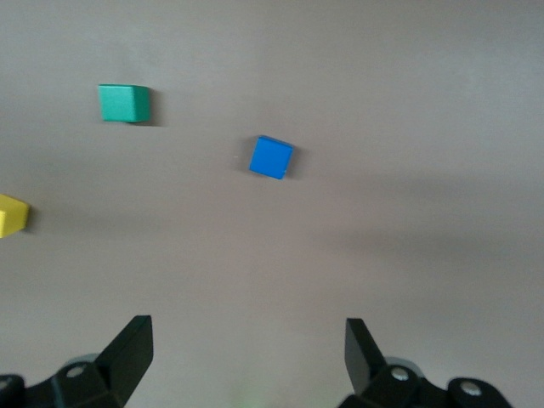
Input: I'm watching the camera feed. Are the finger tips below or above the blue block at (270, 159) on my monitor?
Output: Below
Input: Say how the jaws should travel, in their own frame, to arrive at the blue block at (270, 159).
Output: Right: 0.9cm, up: 8.9cm, forward: 31.8cm
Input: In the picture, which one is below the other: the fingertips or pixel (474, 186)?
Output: The fingertips
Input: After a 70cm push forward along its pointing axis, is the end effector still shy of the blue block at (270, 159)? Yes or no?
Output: No
